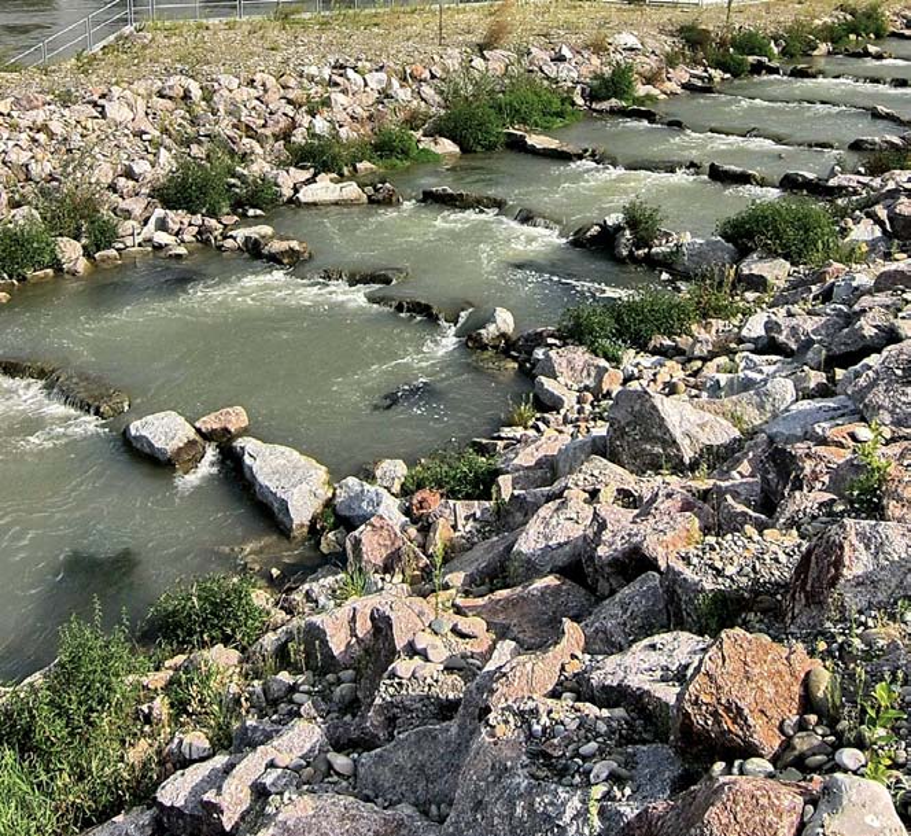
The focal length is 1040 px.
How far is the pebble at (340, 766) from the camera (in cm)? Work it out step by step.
Opposite edges: (329, 764), (354, 764)
Physical size: about 15.8 cm
Size in pixels = 354 - 329 = 25 px
Distance = focal length * physical size / size in pixels = 1040 * 15.8 / 25 = 657.3 cm
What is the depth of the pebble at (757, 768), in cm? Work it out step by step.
Opposite edges: (741, 765), (774, 769)
Physical size: about 14.7 cm
Size in pixels = sqrt((774 - 741)^2 + (769 - 765)^2) = 33 px
Distance = focal length * physical size / size in pixels = 1040 * 14.7 / 33 = 463.3 cm
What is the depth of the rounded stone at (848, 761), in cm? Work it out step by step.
Opposite edges: (834, 759), (866, 759)
Physical size: about 14.0 cm
Size in pixels = 866 - 834 = 32 px
Distance = focal length * physical size / size in pixels = 1040 * 14.0 / 32 = 455.0 cm
